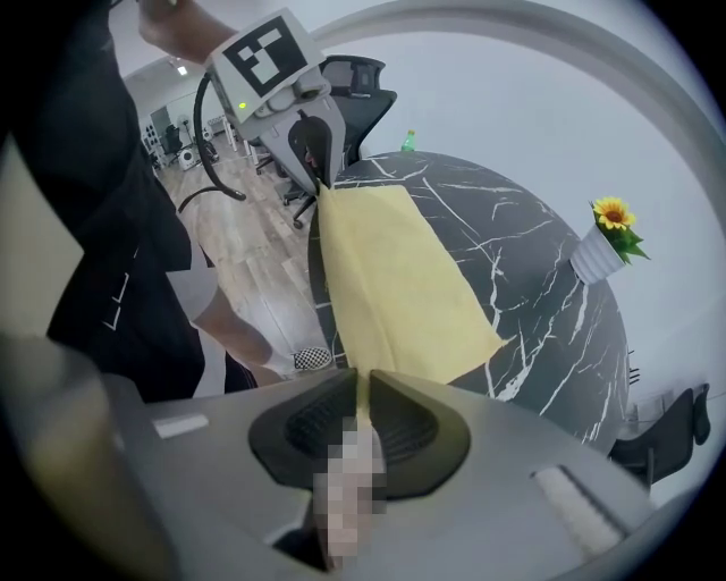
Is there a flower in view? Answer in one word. Yes
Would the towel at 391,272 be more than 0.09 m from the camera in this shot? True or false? true
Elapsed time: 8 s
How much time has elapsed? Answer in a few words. 8 seconds
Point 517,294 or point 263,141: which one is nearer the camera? point 263,141
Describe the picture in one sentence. Two grippers hold a yellow cloth over a round black marble-patterned table, with a potted sunflower on it and a person standing to the left.
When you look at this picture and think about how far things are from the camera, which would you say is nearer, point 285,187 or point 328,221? point 328,221
